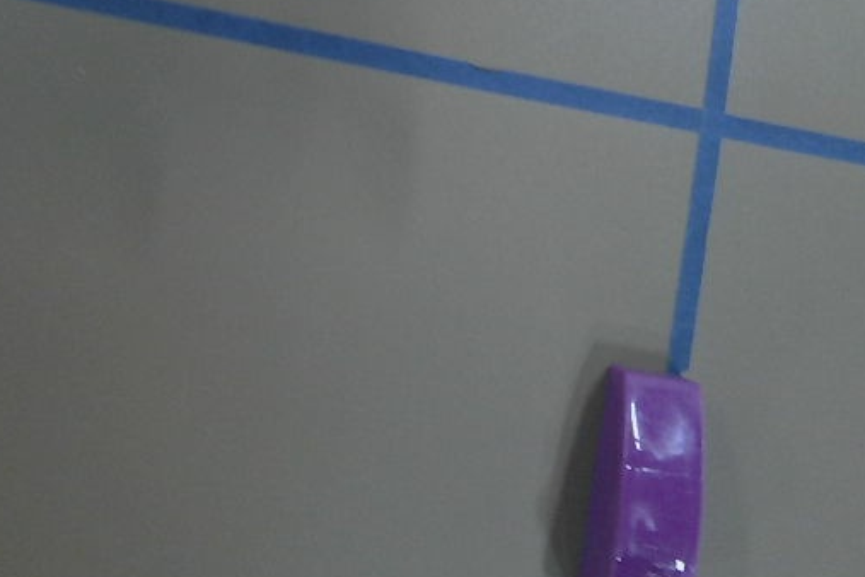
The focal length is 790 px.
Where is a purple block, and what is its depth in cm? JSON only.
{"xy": [640, 555], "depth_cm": 27.8}
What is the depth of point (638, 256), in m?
0.325
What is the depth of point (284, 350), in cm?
30.1
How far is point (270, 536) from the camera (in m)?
0.296
